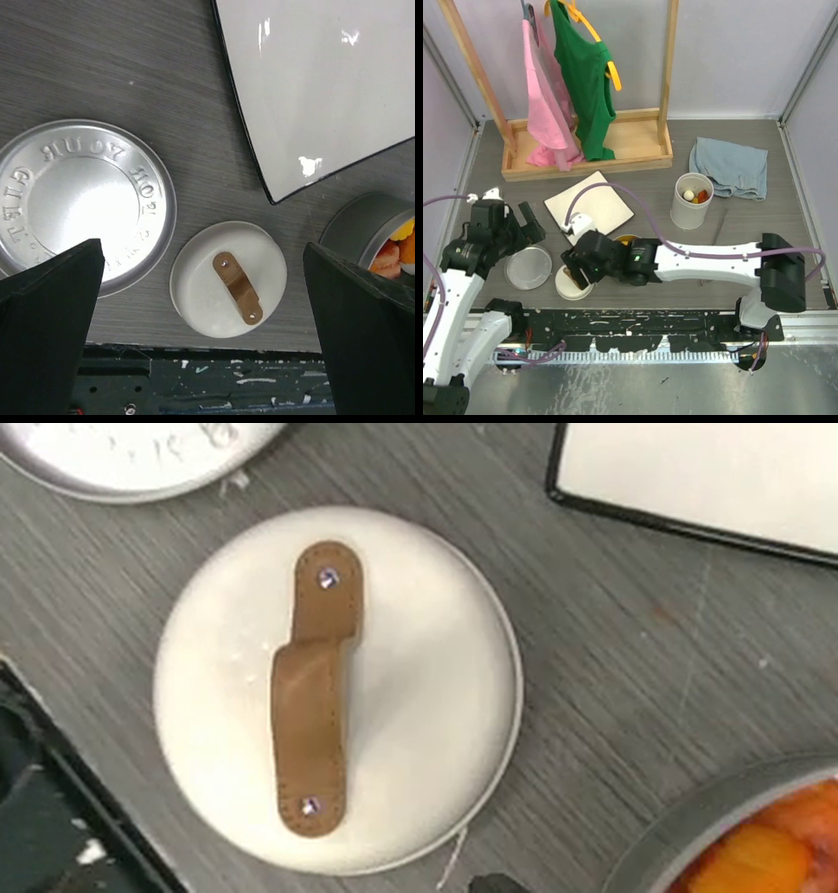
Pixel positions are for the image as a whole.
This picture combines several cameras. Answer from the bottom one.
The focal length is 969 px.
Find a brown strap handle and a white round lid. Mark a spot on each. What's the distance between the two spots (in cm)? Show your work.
Brown strap handle: pixel (312, 685), depth ≈ 25.5 cm
White round lid: pixel (406, 690), depth ≈ 26.8 cm
Gap in the image plane ≈ 2.6 cm
Depth gap = 26.8 − 25.5 = 1.3 cm
Total distance = √(gap in the image plane² + depth gap²) = √(2.6² + 1.3²) = 2.9 cm
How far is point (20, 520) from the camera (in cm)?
32.2
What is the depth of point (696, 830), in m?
0.23
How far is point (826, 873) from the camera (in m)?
0.23
